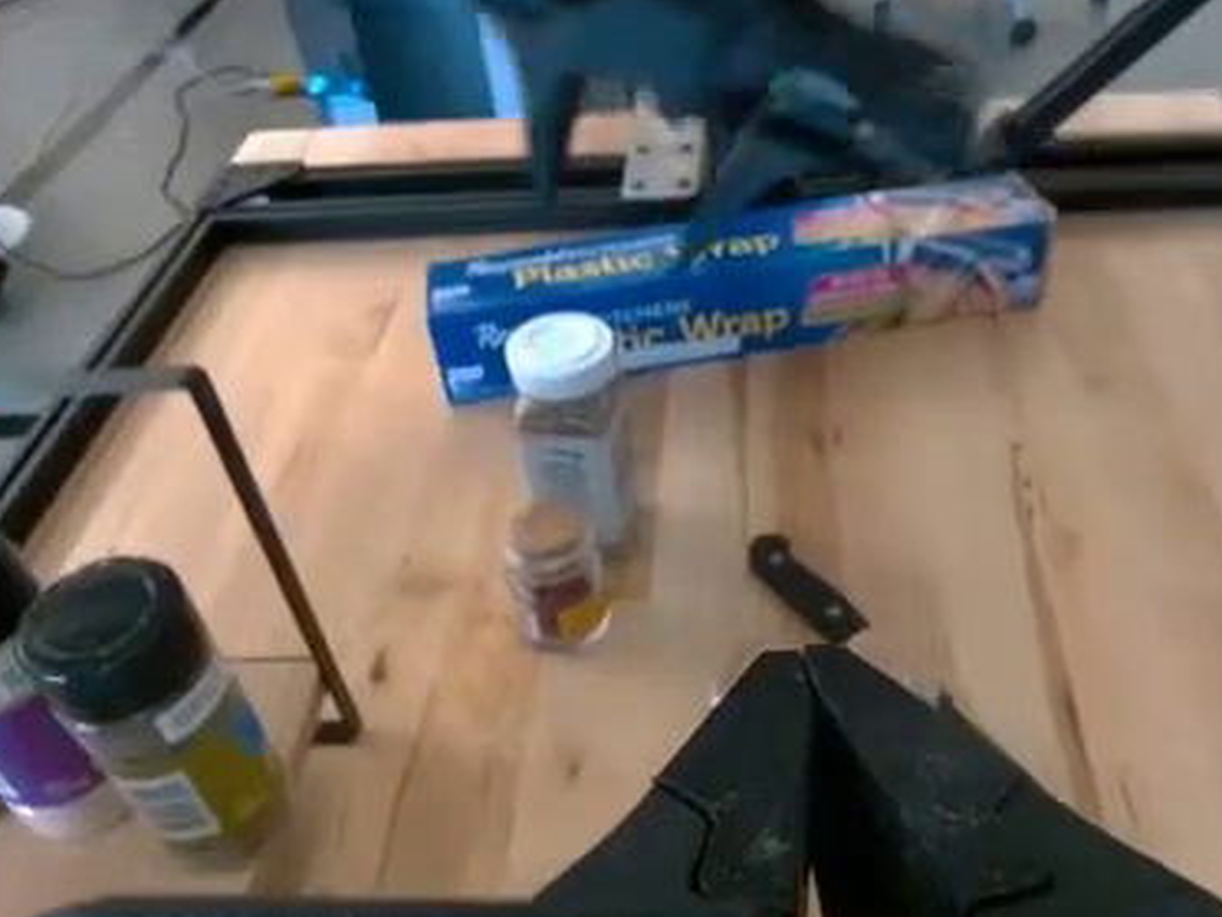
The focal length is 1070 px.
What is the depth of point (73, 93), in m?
3.00
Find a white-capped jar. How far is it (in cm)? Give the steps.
Pixel: (563, 346)
Edge pixels: (521, 436), (622, 426)
Apparent span = sqrt((622 - 521)^2 + (436 - 426)^2) = 101 px
True span: about 4.2 cm
Depth = focal length * true span / apparent span = 1070 * 4.2 / 101 = 44.5 cm
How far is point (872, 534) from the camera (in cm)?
49.6
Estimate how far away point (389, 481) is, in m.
0.54
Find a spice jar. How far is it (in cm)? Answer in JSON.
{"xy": [116, 652], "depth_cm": 27.8}
